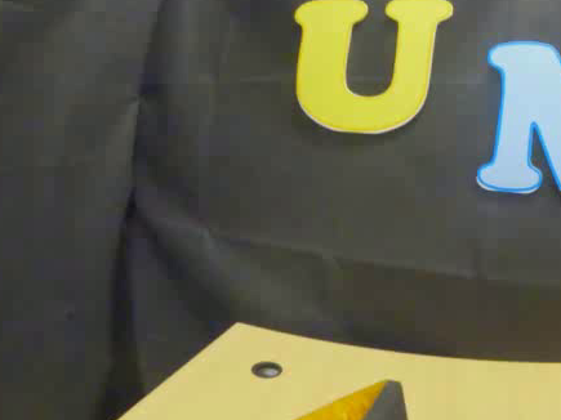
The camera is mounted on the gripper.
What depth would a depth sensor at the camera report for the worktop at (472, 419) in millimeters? 499 millimeters
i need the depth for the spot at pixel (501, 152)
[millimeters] 659 millimeters
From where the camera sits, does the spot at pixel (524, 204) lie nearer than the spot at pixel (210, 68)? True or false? true
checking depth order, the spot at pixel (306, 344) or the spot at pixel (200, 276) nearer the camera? the spot at pixel (306, 344)
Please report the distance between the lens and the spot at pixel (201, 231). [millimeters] 1020 millimeters
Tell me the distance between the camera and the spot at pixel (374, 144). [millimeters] 795 millimeters
